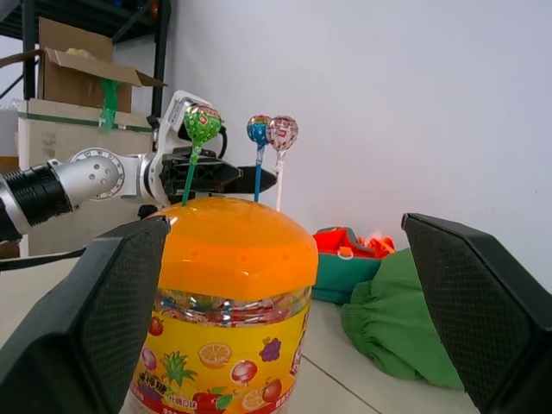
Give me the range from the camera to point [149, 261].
Roughly 8.4 cm.

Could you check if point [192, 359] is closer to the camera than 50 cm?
yep

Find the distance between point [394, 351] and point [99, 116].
~100.3 cm

